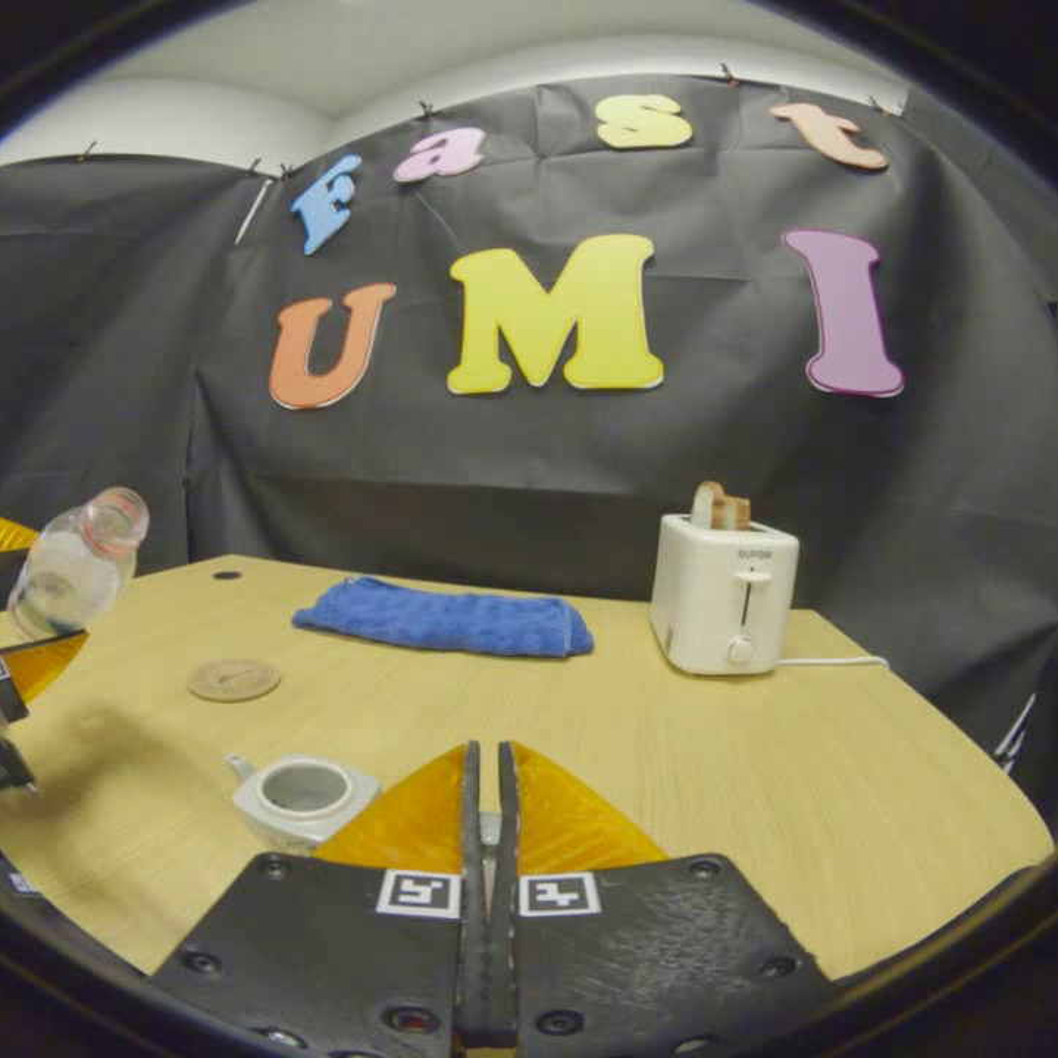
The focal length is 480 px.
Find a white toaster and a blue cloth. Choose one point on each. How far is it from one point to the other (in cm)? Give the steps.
White toaster: pixel (723, 567), depth: about 43.0 cm
Blue cloth: pixel (378, 612), depth: about 58.5 cm
Gap in the image plane: about 36.8 cm
Depth gap = 58.5 - 43.0 = 15.5 cm
Total distance = sqrt(gap in the image plane^2 + depth gap^2) = sqrt(36.8^2 + 15.5^2) = 39.9 cm
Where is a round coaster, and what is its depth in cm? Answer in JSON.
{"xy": [228, 681], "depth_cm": 40.8}
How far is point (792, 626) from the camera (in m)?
0.59
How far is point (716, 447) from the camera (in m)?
0.62
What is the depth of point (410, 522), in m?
0.91
